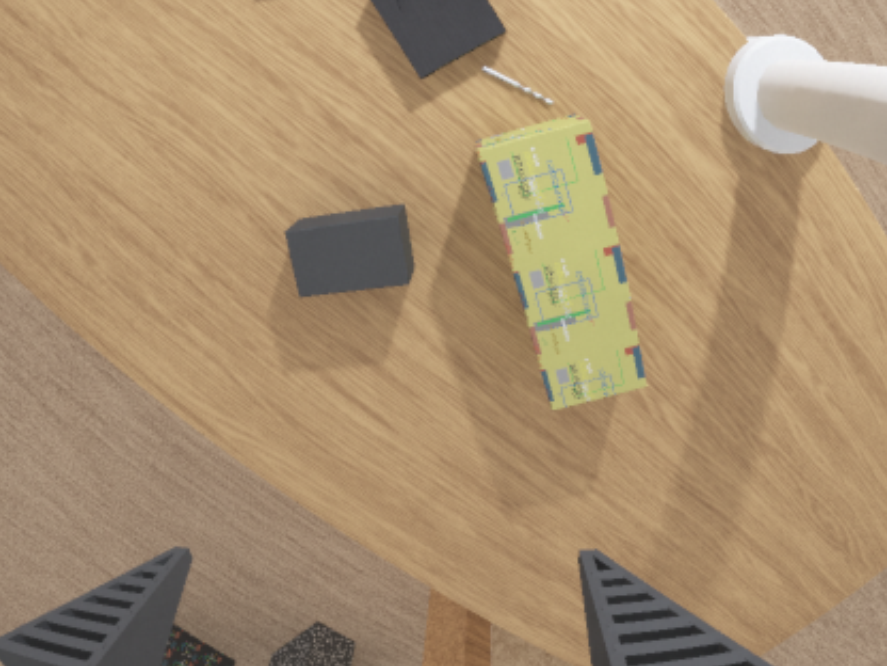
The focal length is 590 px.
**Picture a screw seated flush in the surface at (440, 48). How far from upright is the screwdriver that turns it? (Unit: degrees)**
0

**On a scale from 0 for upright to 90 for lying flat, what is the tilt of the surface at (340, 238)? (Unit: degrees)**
90

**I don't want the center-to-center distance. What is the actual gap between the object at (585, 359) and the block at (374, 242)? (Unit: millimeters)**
65

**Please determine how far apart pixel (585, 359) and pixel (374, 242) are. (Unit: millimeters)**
169

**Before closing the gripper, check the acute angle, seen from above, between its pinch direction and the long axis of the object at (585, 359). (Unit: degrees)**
76

